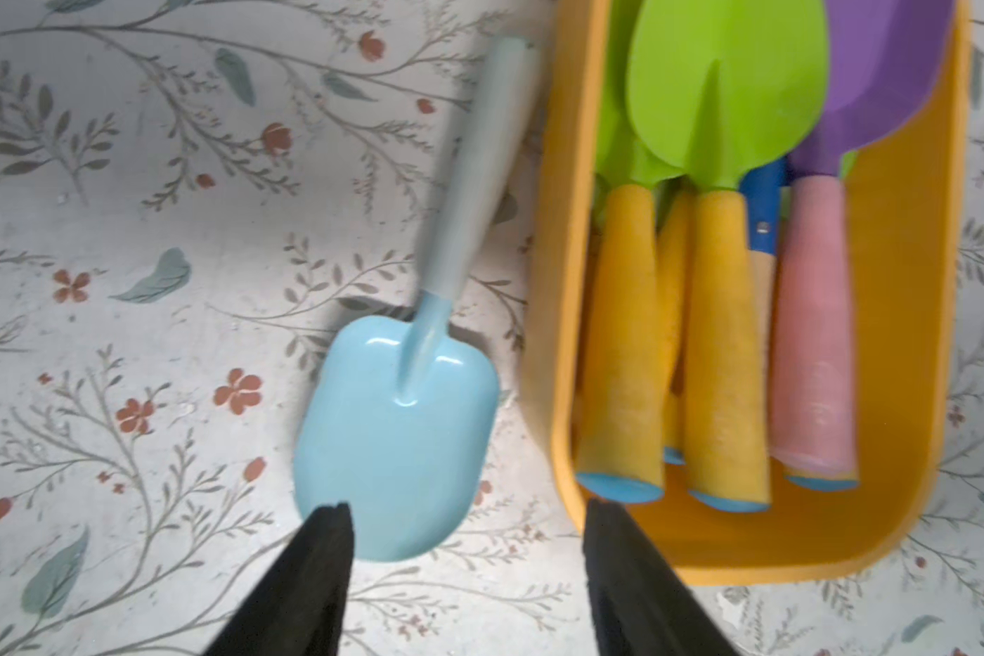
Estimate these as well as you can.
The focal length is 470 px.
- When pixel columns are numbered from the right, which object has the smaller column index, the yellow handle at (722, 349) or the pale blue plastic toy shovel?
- the yellow handle
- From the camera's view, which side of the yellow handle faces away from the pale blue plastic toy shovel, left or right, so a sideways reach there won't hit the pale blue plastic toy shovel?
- right
